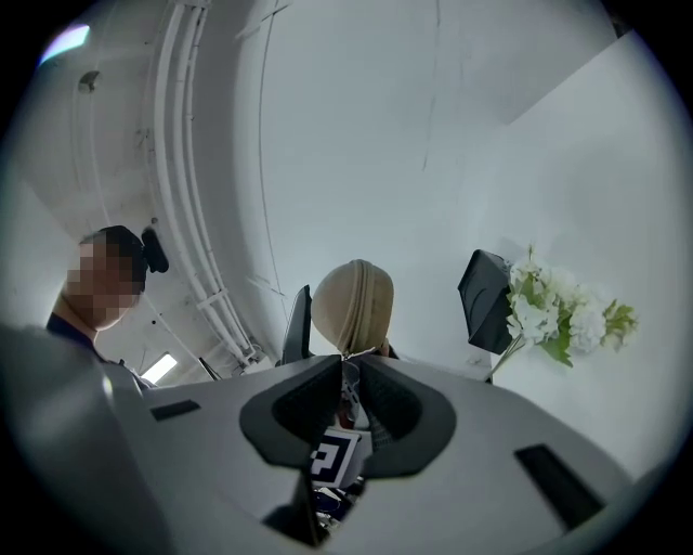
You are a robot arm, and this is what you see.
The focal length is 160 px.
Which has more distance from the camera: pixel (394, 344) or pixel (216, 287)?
pixel (216, 287)
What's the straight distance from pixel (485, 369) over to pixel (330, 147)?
about 176.0 cm
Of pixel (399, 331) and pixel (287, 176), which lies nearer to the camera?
pixel (287, 176)
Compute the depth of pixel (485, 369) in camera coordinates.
about 90.7 cm
